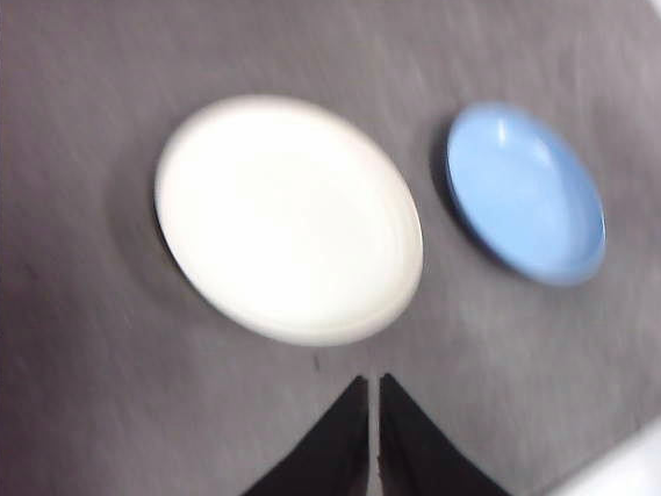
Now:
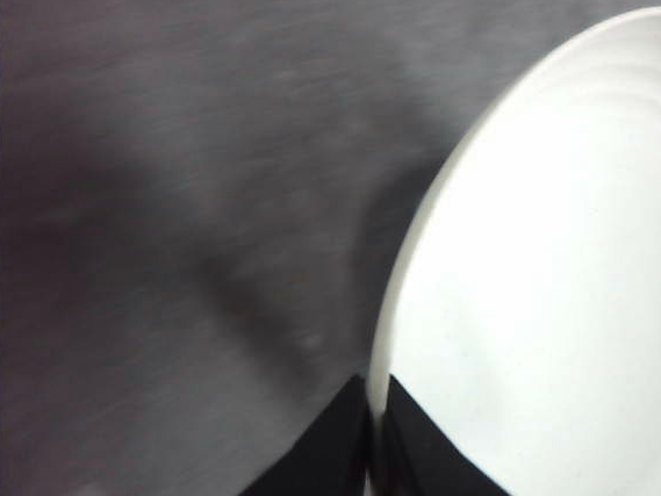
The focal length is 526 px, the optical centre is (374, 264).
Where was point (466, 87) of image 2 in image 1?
[487, 74]
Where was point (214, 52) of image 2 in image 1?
[339, 10]
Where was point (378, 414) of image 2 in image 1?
on the gripper
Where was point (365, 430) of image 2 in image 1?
on the gripper
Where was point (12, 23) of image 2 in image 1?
out of view
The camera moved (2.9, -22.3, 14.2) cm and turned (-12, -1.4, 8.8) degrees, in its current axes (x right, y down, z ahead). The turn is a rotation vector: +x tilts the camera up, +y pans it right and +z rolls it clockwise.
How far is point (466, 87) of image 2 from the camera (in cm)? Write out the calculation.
Same point in image 1: (487, 74)
Lens distortion: small
Without the rotation = (487, 74) rotated by (12, 1.4, -8.8) degrees = (471, -83)
Shift in y = -83 - 87 = -170 px
Pixels from centre = -83 - 264 = -347 px
Depth = (focal length * move down - pixels from centre * move ahead) / shift = (526 * (-22.3) - (-347) * 14.2) / (-170) = (-11729.8 - (-4927.4)) / (-170) = -6802.4 / (-170) = 40.0 cm
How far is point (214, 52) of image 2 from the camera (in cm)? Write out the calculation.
Same point in image 1: (339, 10)
Lens distortion: small
Without the rotation = (339, 10) rotated by (12, 1.4, -8.8) degrees = (295, -133)
Shift in y = -133 - 52 = -185 px
Pixels from centre = -133 - 264 = -397 px
Depth = (focal length * move down - pixels from centre * move ahead) / shift = (526 * (-22.3) - (-397) * 14.2) / (-185) = (-11729.8 - (-5637.4)) / (-185) = -6092.4 / (-185) = 32.9 cm
